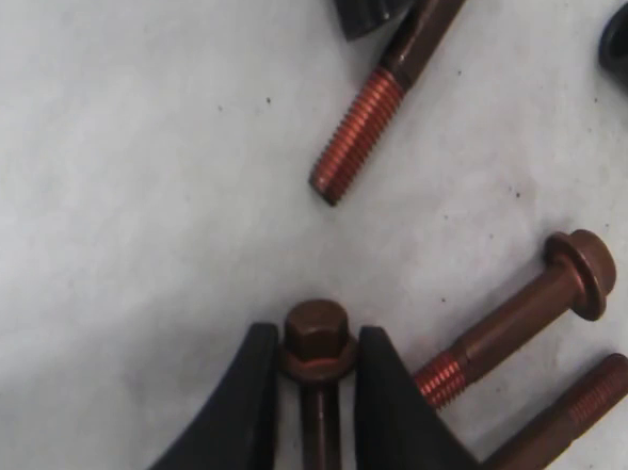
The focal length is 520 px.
Operator: How far away from the viewer does the copper bolt at (317, 346) sit? Roughly is fine. Tell me briefly.
Robot: Maybe 106 mm.
Operator: Report the depth value at the spot at pixel (82, 28). Roughly is fine. Tell me briefly.
Robot: Depth: 96 mm.
Operator: Which is closest to the camera between the spot at pixel (205, 467) and the spot at pixel (278, 141)? Tell me briefly.
Robot: That's the spot at pixel (205, 467).
Operator: I need to know: is the spot at pixel (414, 439) over 200 mm from the camera?
Robot: no
Operator: The spot at pixel (363, 144) or the spot at pixel (224, 424), which one's closer? Tell me briefly.
Robot: The spot at pixel (224, 424) is in front.
Operator: What depth does the camera see the spot at pixel (236, 102) at? Roughly is fine. Tell me briefly.
Robot: It's roughly 107 mm from the lens.
Operator: Could you work out the distance between the copper bolt at (317, 346) and the spot at pixel (236, 102)? Roughly is fine. Tell me briefly.
Robot: Roughly 52 mm.
